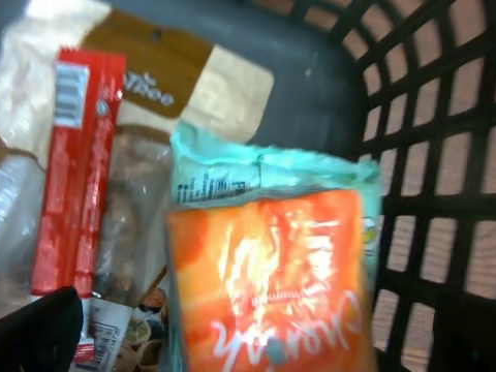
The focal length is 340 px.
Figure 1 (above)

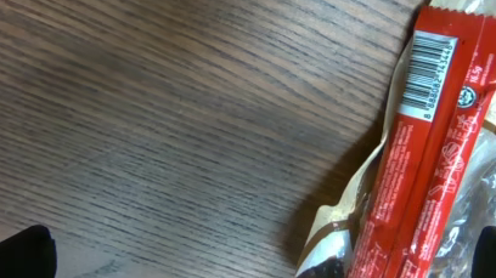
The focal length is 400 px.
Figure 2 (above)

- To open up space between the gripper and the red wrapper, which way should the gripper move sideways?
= left
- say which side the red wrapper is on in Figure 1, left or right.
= left
